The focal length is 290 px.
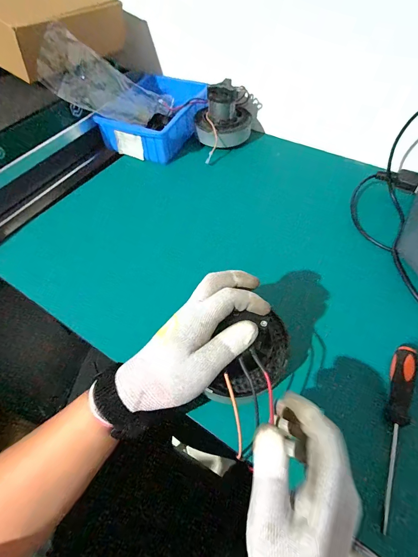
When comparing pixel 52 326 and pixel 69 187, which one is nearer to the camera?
pixel 69 187

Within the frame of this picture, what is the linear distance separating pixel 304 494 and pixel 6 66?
83.7 cm

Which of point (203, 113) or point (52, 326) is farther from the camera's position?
point (52, 326)

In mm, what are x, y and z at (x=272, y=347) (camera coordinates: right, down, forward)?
(73, 79, 332)

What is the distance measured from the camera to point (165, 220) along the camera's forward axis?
27.23 inches

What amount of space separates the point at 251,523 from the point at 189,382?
0.10 meters

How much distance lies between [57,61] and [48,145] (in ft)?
0.49

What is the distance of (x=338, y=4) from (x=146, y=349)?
0.90 m

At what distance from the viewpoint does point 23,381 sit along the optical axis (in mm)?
904

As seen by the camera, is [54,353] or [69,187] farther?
[54,353]

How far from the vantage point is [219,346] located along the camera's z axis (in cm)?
25.0

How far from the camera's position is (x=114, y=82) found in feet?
2.04

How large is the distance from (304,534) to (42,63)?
739 mm

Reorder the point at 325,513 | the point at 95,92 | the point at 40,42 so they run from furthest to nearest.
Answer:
the point at 95,92, the point at 40,42, the point at 325,513

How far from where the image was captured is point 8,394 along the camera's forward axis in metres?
0.88

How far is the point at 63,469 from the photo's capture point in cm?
24.8

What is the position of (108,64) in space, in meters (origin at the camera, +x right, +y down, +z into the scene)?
(-0.207, -0.441, 0.595)

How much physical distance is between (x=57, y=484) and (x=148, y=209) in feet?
1.77

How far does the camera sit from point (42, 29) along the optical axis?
50.7 centimetres

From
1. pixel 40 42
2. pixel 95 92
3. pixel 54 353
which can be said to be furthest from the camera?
pixel 54 353

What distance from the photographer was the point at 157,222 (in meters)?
0.69

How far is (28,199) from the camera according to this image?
1.858 ft

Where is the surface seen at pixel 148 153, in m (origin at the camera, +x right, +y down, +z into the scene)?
(-0.128, -0.266, 0.613)
